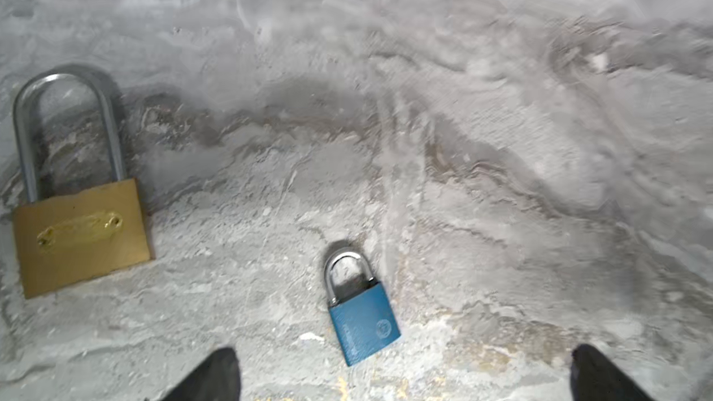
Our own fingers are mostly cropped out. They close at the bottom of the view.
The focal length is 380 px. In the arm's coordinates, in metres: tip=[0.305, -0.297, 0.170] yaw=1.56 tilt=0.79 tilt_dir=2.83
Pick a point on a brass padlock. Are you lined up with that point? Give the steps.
Brass padlock: at (79, 236)
Spot straight below the gripper: (333, 312)
Offset right in the picture ≈ -0.134 m
Offset up in the picture ≈ 0.040 m
Picture right, in the arm's axes = (cos(yaw), sin(yaw)) = (cos(1.56), sin(1.56)) = (0.011, 1.000)
Picture up, in the arm's axes = (-sin(yaw), cos(yaw)) = (-1.000, 0.011)
Move = offset right · picture right + offset up · picture up = -0.134 · (0.011, 1.000) + 0.040 · (-1.000, 0.011) = (-0.041, -0.134) m
New position = tip + move = (0.305, -0.297) + (-0.041, -0.134) = (0.264, -0.431) m
Length of the move = √((-0.041)² + (-0.134)²) = 0.140 m
Lined up (within 0.02 m)? 0.140 ≥ 0.02, so no
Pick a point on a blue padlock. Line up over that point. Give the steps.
Blue padlock: at (362, 315)
Spot straight below the gripper: (333, 312)
Offset right in the picture ≈ 0.018 m
Offset up in the picture ≈ -0.003 m
Picture right, in the arm's axes = (cos(yaw), sin(yaw)) = (cos(1.56), sin(1.56)) = (0.011, 1.000)
Picture up, in the arm's axes = (-sin(yaw), cos(yaw)) = (-1.000, 0.011)
Move = offset right · picture right + offset up · picture up = 0.018 · (0.011, 1.000) + (-0.003) · (-1.000, 0.011) = (0.003, 0.018) m
New position = tip + move = (0.305, -0.297) + (0.003, 0.018) = (0.308, -0.279) m
Length of the move = √(0.003² + 0.018²) = 0.018 m
Lined up already (within 0.02 m)? 0.018 < 0.02, so yes
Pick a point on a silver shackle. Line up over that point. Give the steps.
Silver shackle: at (79, 73)
Spot straight below the gripper: (333, 312)
Offset right in the picture ≈ -0.154 m
Offset up in the picture ≈ 0.129 m
Picture right, in the arm's axes = (cos(yaw), sin(yaw)) = (cos(1.56), sin(1.56)) = (0.011, 1.000)
Picture up, in the arm's axes = (-sin(yaw), cos(yaw)) = (-1.000, 0.011)
Move = offset right · picture right + offset up · picture up = -0.154 · (0.011, 1.000) + 0.129 · (-1.000, 0.011) = (-0.131, -0.153) m
New position = tip + move = (0.305, -0.297) + (-0.131, -0.153) = (0.174, -0.450) m
Length of the move = √((-0.131)² + (-0.153)²) = 0.201 m
Lined up already (within 0.02 m)? 0.201 ≥ 0.02, so no
